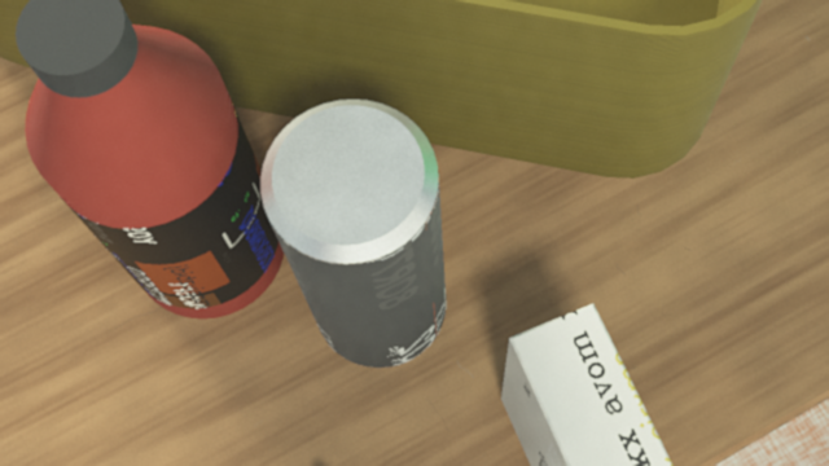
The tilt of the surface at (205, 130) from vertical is 29 deg.
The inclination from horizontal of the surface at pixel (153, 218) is 90 deg.
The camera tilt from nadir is 21 deg.
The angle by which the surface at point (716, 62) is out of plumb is 0 deg.
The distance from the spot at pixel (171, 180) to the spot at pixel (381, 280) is 7.1 cm.
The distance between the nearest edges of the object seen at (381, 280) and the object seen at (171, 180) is 1.9 cm.
